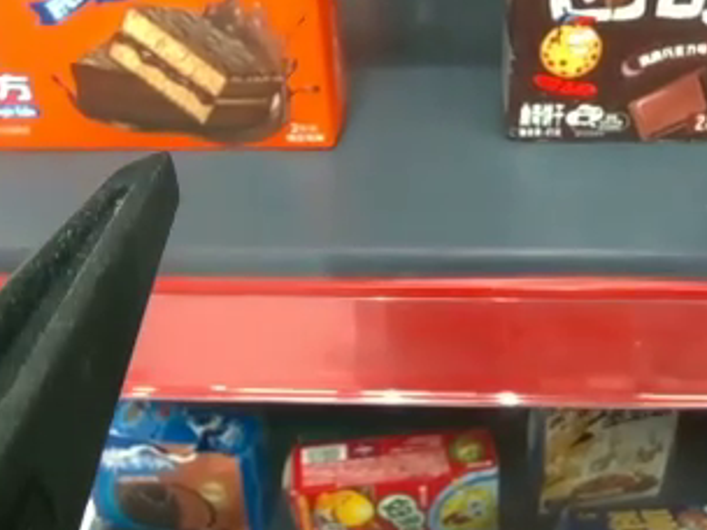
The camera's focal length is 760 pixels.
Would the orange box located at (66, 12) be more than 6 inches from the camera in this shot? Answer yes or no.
yes
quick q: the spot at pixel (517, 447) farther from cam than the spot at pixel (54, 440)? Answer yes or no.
yes
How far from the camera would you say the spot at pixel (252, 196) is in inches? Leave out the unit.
11
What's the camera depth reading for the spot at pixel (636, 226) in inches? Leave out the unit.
10
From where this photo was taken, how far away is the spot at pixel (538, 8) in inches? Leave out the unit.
10
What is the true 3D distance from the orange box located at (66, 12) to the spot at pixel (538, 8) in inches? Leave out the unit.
6
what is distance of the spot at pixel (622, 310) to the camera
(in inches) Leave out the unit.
9
